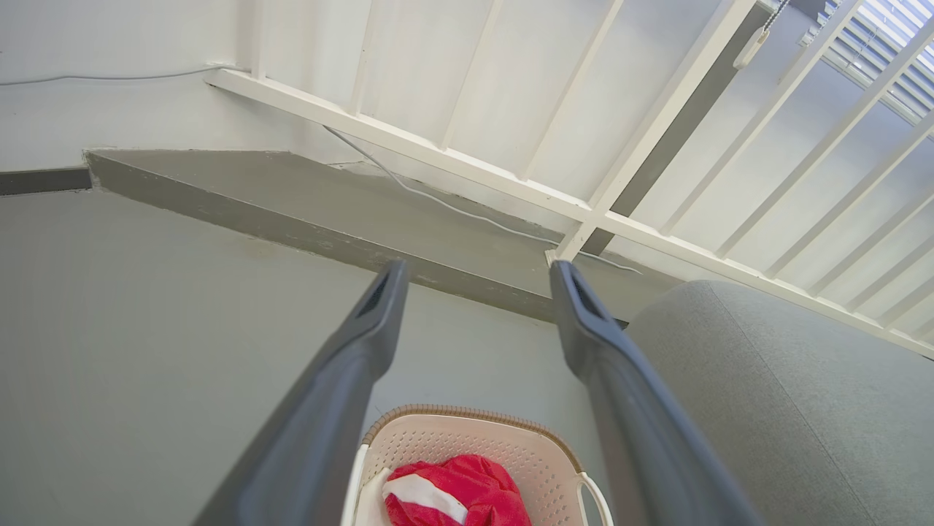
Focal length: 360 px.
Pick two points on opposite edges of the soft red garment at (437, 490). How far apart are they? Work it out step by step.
Actual size ≈ 18.3 cm
Edge pixels: (383, 490), (518, 490)
Size in the image = 518 - 383 = 135 px
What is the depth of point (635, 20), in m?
0.810
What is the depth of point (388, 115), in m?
0.959
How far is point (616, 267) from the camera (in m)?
1.090
